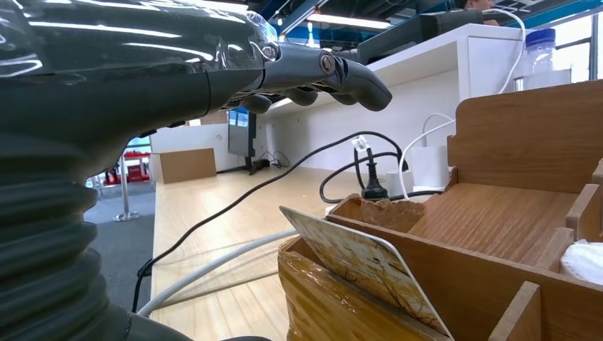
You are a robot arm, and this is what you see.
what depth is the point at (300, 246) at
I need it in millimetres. 145
